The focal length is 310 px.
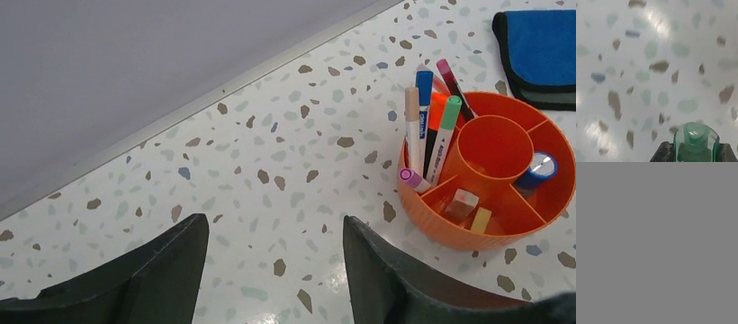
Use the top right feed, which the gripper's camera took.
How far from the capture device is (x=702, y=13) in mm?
330

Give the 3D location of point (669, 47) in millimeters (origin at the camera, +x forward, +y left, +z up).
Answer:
(330, -14, 34)

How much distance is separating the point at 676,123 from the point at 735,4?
13.8cm

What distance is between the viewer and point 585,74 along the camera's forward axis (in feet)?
1.120

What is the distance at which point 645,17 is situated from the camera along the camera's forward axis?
1.119 feet

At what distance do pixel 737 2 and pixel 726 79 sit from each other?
0.082 m

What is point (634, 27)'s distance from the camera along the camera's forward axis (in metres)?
0.341

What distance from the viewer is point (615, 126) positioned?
325 millimetres

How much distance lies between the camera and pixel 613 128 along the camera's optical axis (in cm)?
32.5

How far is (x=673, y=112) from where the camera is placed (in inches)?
12.45

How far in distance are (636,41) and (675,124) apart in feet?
0.316

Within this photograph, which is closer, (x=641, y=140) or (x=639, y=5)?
(x=641, y=140)

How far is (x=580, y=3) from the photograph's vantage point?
358 millimetres

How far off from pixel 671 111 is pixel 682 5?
11.2 cm

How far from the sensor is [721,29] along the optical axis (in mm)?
323

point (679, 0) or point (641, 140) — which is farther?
point (679, 0)

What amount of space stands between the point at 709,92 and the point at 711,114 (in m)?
0.023

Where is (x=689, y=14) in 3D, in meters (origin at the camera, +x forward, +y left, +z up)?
(0.332, -0.035, 0.069)

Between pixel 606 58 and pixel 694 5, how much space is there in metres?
0.107

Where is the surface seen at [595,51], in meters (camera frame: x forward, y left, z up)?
(0.344, 0.064, 0.031)
